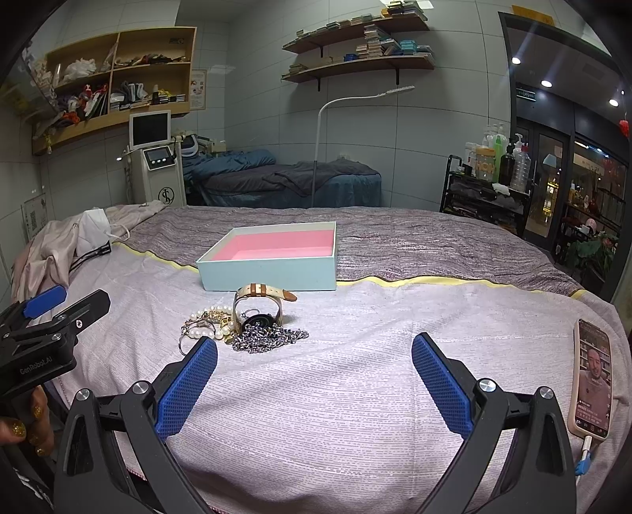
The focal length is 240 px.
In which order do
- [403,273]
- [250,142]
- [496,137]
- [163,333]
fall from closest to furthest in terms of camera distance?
[163,333] → [403,273] → [496,137] → [250,142]

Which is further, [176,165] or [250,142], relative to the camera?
[250,142]

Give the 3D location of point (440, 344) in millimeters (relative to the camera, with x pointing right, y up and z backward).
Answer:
(121, -76, -206)

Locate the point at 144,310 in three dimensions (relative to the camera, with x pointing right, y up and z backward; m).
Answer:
(-0.242, -0.062, -0.277)

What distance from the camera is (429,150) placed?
4.081 feet

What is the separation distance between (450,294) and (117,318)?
0.463 metres

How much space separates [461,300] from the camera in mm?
262

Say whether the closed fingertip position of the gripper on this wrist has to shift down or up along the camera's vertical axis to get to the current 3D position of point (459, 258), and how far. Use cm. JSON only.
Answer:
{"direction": "up", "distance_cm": 5.1}

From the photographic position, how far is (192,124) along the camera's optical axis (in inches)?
89.67

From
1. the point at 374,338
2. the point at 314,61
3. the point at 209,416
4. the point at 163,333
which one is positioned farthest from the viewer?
the point at 314,61

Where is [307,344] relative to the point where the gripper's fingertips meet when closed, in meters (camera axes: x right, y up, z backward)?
(-0.010, -0.041, -0.104)

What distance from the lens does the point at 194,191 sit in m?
1.808

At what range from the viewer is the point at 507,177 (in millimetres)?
655

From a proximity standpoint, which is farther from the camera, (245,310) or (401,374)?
(245,310)

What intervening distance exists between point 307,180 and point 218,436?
1.102 metres

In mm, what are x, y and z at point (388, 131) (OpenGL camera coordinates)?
(477, 888, -1370)

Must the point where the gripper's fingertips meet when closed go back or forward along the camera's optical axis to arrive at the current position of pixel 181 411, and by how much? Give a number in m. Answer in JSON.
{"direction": "back", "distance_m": 0.062}

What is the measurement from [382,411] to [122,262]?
21.83 inches

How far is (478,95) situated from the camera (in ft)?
2.854

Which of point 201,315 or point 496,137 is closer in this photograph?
point 201,315

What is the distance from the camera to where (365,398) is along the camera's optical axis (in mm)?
168

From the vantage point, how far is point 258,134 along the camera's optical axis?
2232 millimetres

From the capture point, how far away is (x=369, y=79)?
50.33 inches

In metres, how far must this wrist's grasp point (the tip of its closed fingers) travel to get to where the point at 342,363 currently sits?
0.084

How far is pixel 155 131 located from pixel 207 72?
164.8 centimetres

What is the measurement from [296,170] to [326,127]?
2.613 feet

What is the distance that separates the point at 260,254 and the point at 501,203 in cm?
80.8
